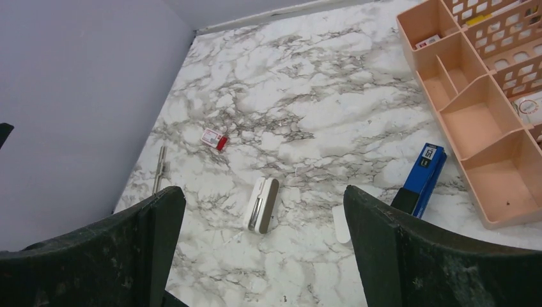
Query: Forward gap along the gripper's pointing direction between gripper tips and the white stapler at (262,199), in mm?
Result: Roughly 181mm.
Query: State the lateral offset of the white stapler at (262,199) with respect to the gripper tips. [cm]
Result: About 1.3cm left.
